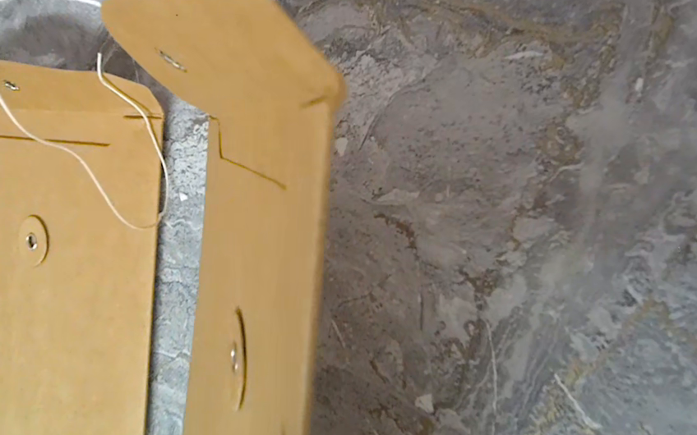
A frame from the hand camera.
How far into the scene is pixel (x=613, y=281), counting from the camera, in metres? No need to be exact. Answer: 0.17 metres.
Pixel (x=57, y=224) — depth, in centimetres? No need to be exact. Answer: 26 centimetres.
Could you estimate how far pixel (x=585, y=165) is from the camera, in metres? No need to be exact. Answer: 0.17 metres.
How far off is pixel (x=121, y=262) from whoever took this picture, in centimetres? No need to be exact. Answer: 25 centimetres.
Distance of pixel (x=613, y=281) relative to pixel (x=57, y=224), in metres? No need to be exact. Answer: 0.24 metres.
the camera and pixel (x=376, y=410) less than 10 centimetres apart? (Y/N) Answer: N.
